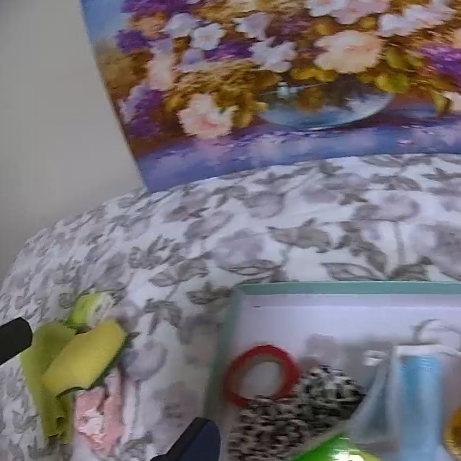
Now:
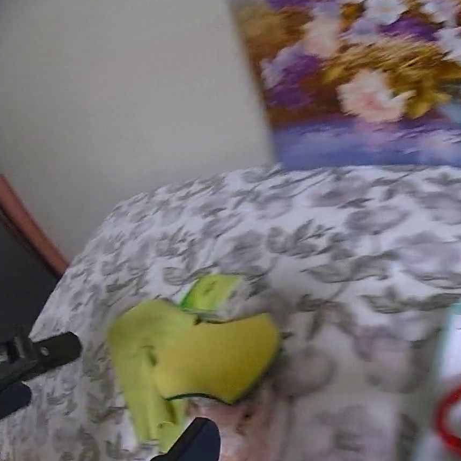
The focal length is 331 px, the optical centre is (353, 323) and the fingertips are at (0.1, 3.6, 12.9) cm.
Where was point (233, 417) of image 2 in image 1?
[95, 401]
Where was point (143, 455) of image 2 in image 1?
[50, 450]
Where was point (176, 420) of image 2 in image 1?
[68, 414]
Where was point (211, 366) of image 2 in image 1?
[78, 365]
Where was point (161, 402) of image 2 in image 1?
[56, 402]
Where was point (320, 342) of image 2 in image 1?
[156, 335]
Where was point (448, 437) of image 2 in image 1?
[237, 398]
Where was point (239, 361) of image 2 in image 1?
[95, 358]
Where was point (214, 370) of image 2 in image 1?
[80, 367]
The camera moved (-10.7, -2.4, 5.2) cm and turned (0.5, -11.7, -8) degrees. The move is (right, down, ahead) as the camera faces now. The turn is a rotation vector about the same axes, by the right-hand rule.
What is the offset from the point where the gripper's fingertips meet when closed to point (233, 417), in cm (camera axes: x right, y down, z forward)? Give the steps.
Match in image 1: (95, 401)
Lens distortion: too large to triangulate
Depth ≈ 21.3 cm
Right of the camera ≈ -8.4 cm
Down from the camera ≈ 6.5 cm
Offset = (right, down, depth) − fingertips = (-8.4, 6.5, 21.3) − (0.1, 3.6, 12.9) = (-8.5, 2.9, 8.4) cm
Is that point where the fingertips would close? no
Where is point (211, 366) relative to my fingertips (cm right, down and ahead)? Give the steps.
Match in image 1: (78, 365)
Lens distortion: too large to triangulate
Depth ≈ 22.7 cm
Right of the camera ≈ -10.6 cm
Down from the camera ≈ 3.1 cm
Offset = (right, down, depth) − fingertips = (-10.6, 3.1, 22.7) − (0.1, 3.6, 12.9) = (-10.7, -0.5, 9.8) cm
Is that point where the fingertips would close? no
